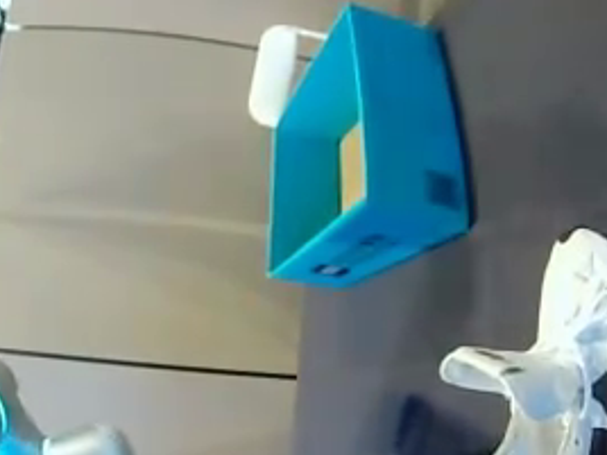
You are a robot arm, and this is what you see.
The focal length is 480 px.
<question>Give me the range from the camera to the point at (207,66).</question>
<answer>199.4 cm</answer>
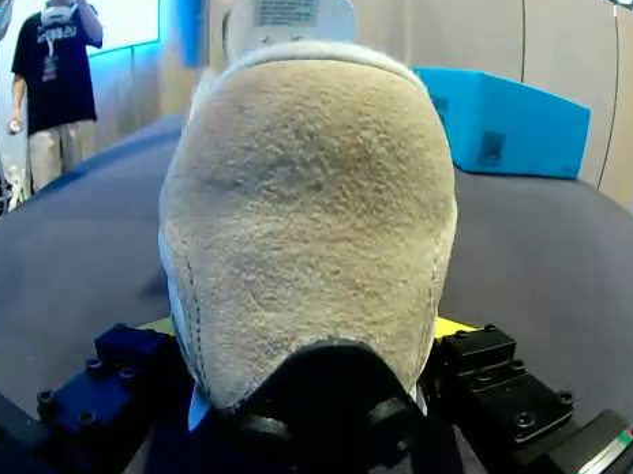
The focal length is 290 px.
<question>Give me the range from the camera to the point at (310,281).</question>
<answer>6.1 cm</answer>
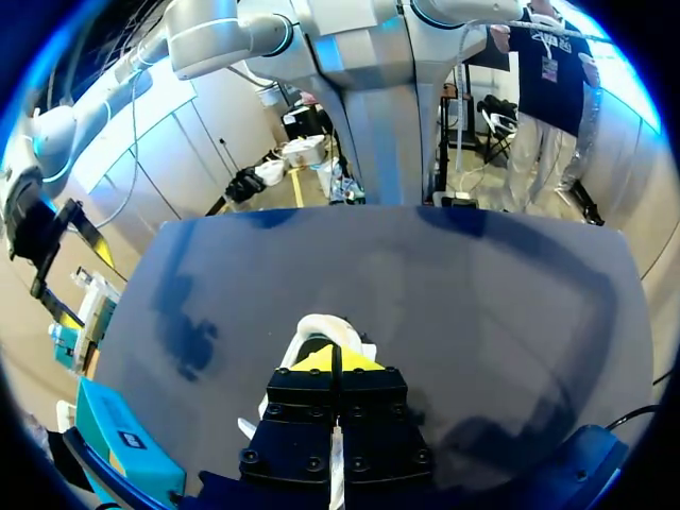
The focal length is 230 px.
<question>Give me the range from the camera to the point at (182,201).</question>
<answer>177.6 cm</answer>
